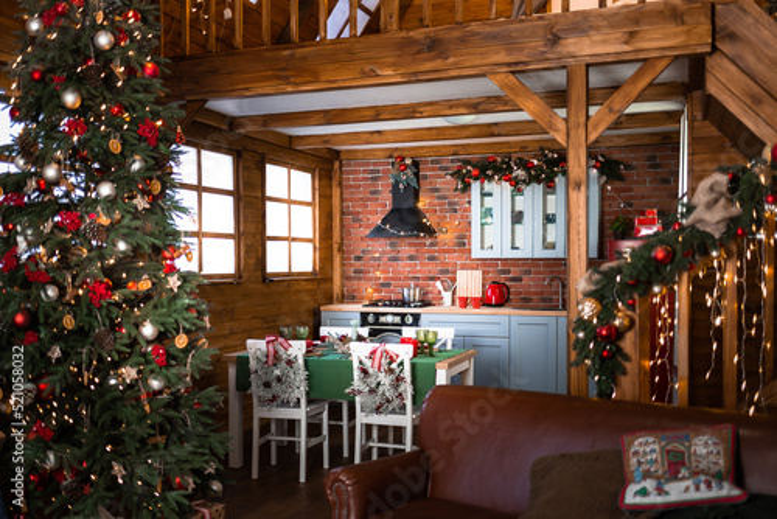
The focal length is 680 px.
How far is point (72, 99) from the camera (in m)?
3.285
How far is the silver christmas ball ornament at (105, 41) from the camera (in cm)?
332.4
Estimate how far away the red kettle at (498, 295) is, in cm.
714.1
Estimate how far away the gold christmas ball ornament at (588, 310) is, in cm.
334.8
